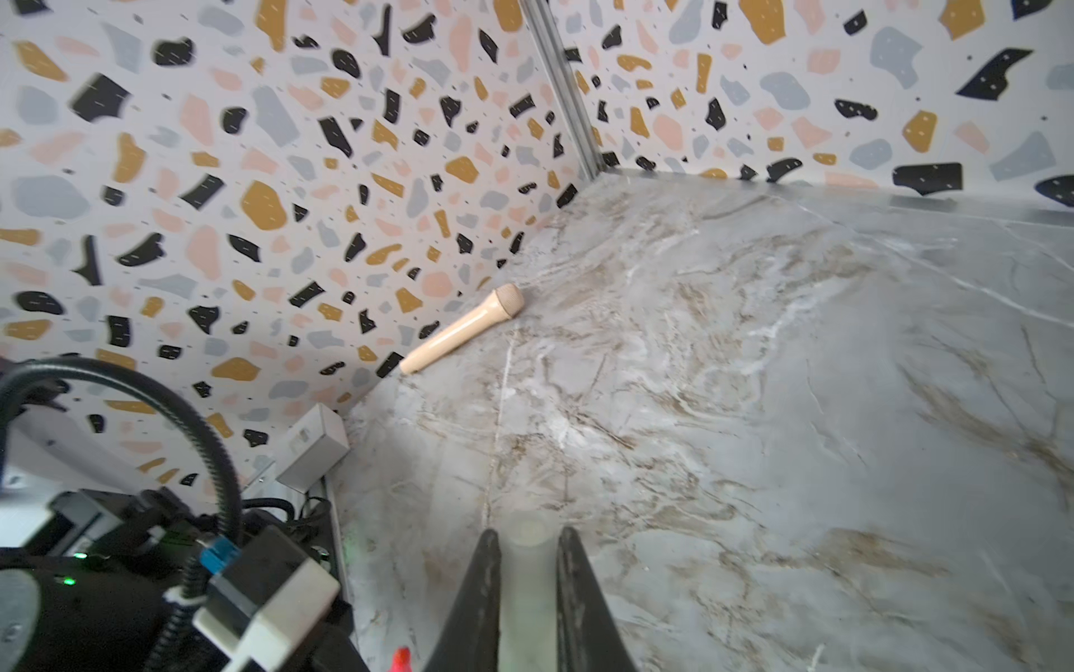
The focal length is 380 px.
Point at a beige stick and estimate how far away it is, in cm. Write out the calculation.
Position in the image: (501, 306)
Edges: (409, 374), (520, 291)
Apparent size = sqrt((520 - 409)^2 + (374 - 291)^2) = 139 px
Actual size: about 23.1 cm
Distance from the camera = focal length * actual size / apparent size = 380 * 23.1 / 139 = 63.2 cm
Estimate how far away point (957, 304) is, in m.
0.318
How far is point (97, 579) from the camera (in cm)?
18.7
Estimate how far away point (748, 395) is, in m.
0.354
